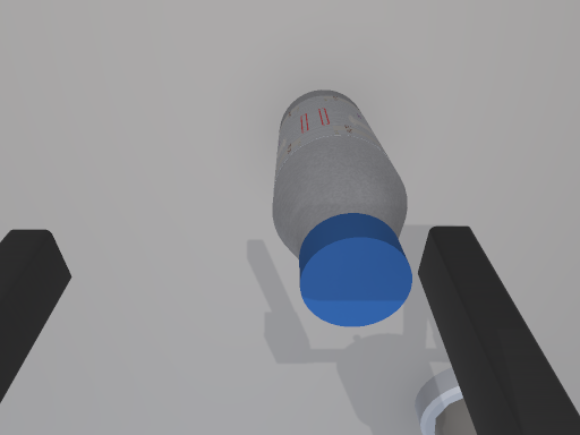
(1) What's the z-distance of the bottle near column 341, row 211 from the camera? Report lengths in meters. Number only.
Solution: 0.117
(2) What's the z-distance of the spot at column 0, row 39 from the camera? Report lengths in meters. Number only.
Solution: 0.207
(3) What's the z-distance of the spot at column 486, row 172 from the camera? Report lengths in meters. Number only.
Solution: 0.241
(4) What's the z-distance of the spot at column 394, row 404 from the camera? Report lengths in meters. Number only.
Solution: 0.340
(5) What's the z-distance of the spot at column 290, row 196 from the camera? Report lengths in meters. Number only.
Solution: 0.133
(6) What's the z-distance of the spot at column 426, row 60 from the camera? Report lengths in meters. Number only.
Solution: 0.211
